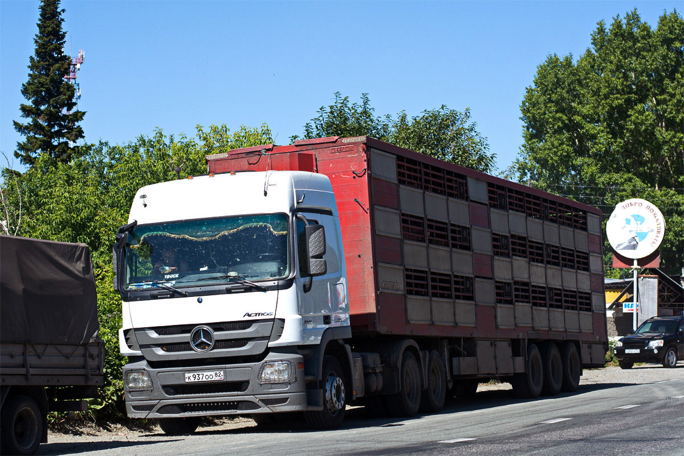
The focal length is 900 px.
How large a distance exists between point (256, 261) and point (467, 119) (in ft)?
74.8

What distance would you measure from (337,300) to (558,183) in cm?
6059

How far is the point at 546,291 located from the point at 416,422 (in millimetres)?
7499

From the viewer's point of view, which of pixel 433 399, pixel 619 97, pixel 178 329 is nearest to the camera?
pixel 178 329

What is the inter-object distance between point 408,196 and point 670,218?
51.3 m

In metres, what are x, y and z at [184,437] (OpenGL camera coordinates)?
(-2.02, -2.69, -11.57)

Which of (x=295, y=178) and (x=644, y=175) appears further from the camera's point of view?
(x=644, y=175)

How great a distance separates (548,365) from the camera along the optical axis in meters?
19.1

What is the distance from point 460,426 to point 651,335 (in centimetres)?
2202

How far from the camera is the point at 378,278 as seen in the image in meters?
12.7

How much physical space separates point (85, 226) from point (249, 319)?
1778 centimetres

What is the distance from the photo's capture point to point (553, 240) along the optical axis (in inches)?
778

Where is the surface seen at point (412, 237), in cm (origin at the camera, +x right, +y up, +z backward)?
(110, -15, -1401)

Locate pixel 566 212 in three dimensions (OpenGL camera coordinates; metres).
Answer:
(5.17, 0.36, -20.73)

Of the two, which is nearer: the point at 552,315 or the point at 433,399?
the point at 433,399

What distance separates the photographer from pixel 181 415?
36.0 ft

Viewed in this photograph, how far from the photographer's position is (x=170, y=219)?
11.3m

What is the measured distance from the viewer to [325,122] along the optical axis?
2838 centimetres

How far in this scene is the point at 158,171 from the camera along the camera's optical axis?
104 feet

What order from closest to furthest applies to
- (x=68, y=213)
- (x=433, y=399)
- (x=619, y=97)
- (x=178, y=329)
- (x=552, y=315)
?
(x=178, y=329) < (x=433, y=399) < (x=552, y=315) < (x=68, y=213) < (x=619, y=97)

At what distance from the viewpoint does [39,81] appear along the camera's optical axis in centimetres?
5578

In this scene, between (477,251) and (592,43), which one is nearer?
(477,251)

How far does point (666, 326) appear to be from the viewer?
3234 centimetres
